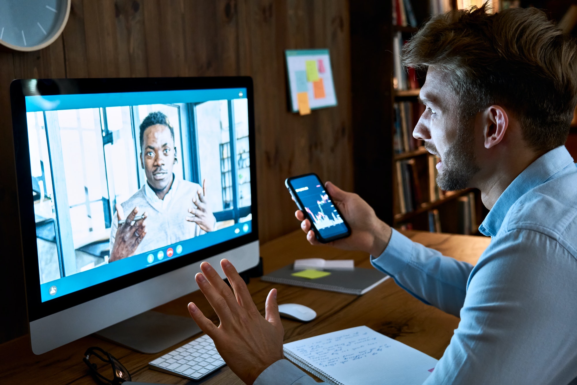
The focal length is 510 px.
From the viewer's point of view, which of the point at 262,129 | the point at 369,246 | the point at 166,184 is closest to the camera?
the point at 166,184

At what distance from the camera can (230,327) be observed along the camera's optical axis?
2.59 ft

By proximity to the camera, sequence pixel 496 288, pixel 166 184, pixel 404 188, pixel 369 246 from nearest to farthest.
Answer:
pixel 496 288 → pixel 166 184 → pixel 369 246 → pixel 404 188

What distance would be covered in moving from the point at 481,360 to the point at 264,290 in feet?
2.47

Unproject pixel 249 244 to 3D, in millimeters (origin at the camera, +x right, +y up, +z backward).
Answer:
(-97, -131, -1272)

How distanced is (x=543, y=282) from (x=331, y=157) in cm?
165

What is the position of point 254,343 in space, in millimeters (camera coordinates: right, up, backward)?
(-53, -234, -786)

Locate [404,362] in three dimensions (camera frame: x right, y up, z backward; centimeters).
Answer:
(21, -32, -94)

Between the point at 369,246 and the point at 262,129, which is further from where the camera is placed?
the point at 262,129

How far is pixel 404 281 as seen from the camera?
1215mm

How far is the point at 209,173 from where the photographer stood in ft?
3.76

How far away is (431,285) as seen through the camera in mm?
1178

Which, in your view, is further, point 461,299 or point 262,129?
point 262,129

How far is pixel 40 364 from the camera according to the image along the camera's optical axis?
0.97 meters

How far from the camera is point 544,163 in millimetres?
859

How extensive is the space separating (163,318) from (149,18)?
0.80 meters

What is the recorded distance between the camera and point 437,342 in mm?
1035

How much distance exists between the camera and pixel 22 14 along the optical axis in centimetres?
103

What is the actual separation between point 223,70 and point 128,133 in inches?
29.6

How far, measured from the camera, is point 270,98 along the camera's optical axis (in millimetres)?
1871

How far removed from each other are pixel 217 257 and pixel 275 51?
3.19 ft

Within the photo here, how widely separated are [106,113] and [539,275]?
2.47 feet

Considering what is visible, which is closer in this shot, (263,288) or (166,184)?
(166,184)
